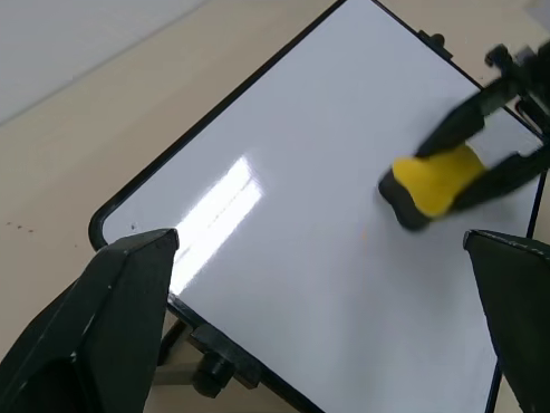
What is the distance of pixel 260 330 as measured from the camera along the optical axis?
18.2 centimetres

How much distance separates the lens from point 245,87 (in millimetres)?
234

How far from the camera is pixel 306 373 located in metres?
0.183

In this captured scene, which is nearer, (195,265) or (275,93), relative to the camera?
(195,265)

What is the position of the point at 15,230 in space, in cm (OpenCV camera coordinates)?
(-23.6, 2.2, 40.3)

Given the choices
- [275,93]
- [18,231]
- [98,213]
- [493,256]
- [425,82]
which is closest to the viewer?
[493,256]

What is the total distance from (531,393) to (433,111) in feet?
0.775

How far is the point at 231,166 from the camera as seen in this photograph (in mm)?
210

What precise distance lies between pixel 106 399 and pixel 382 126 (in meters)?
0.227

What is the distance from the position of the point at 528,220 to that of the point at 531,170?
6.6cm

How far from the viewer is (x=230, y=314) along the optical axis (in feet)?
0.592

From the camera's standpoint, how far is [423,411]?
19.5cm

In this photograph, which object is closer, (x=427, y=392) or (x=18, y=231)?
(x=427, y=392)

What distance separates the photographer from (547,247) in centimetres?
8.0

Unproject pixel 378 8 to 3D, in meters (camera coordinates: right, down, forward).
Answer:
(0.074, -0.141, 0.309)

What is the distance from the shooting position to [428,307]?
21.9 cm

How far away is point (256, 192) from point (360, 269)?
0.063 metres

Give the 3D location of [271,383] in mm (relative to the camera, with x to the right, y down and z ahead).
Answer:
(-1, 70, 175)

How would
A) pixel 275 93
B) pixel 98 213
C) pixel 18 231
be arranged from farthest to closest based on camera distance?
pixel 18 231, pixel 275 93, pixel 98 213

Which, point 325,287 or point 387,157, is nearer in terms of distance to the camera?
point 325,287

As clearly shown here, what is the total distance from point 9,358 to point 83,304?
1.1 cm

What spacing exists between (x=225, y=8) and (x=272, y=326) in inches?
29.51

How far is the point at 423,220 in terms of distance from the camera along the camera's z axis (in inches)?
9.05
